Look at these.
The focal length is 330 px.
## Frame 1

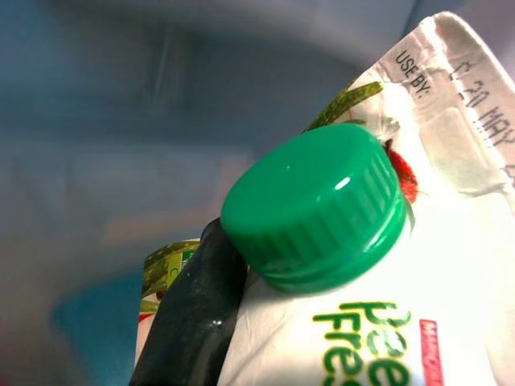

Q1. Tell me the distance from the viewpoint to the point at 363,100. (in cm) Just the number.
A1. 6.8

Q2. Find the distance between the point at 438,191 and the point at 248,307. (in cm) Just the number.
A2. 4.1

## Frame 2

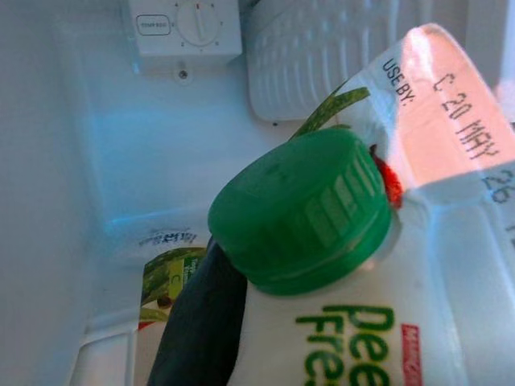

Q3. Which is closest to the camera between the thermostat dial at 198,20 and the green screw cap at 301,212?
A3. green screw cap

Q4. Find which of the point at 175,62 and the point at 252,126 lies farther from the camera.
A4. point at 252,126

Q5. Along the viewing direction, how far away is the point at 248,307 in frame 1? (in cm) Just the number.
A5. 6.2

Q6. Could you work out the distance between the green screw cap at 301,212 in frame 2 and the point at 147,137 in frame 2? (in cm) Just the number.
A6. 27.2

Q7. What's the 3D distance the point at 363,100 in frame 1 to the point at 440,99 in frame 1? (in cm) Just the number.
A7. 1.4

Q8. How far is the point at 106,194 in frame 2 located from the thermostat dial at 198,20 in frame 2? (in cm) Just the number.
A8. 17.2

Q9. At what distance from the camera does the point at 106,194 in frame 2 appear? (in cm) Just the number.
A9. 30.1

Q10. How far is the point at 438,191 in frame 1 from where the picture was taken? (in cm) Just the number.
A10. 6.1

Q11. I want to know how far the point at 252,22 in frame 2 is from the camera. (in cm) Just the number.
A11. 28.8

